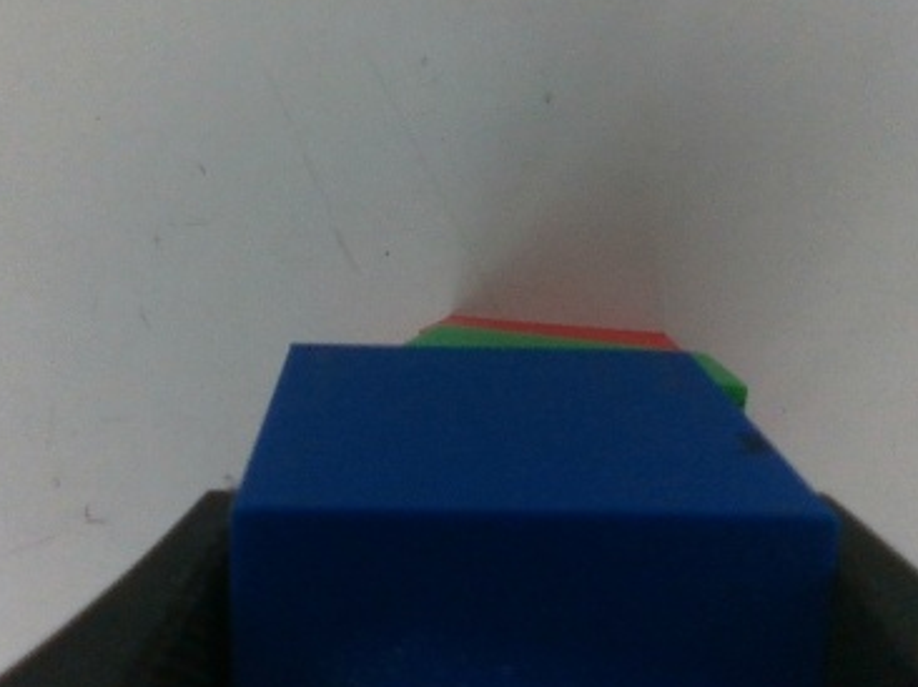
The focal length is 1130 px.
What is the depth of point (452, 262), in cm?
25.5
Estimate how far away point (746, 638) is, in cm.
11.4
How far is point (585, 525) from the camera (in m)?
0.11
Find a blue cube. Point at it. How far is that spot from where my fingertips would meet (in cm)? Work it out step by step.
Where the fingertips would meet: pixel (494, 602), depth ≈ 11.9 cm
Blue cube: pixel (532, 542), depth ≈ 11.3 cm
Forward = object depth - fingertip depth = 11.3 - 11.9 = -0.6 cm
Right of the fingertips ≈ 0.3 cm
Down from the fingertips ≈ -0.8 cm
Straight-line distance = √(forward² + right² + down²) = √((-0.6)² + 0.3² + (-0.8)²) = 1.0 cm
